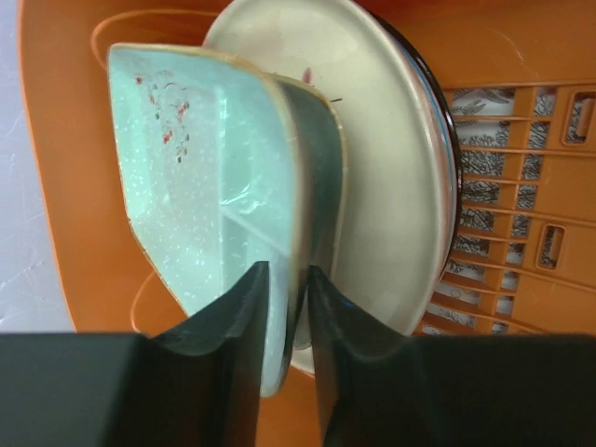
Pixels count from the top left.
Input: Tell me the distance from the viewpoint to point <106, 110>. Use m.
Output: about 0.268 meters
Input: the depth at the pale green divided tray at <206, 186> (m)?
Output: about 0.210 meters
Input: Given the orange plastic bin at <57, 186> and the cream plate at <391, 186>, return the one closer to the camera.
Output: the cream plate
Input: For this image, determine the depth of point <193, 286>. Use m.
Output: about 0.219 meters
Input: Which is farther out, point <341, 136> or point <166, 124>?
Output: point <166, 124>
